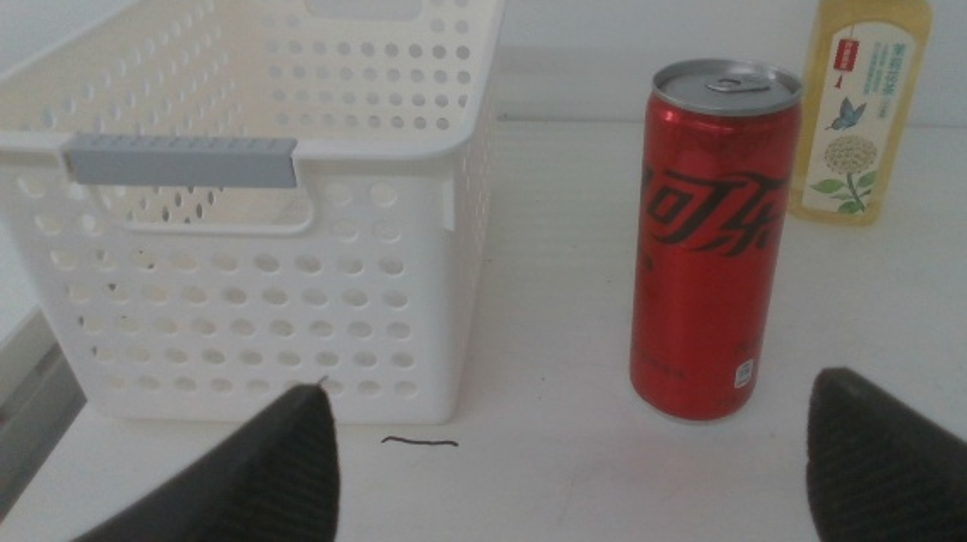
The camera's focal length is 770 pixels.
Is the tea bottle located at <870, 89> found on the right side of the jaws from the camera's view?
Yes
Compare the can located at <711, 243> and the dustbin located at <225, 294>: which is nearer the fingertips?
The can
distance from camera to the tea bottle located at <870, 89>? Give it in inches.
Roughly 16.9 inches
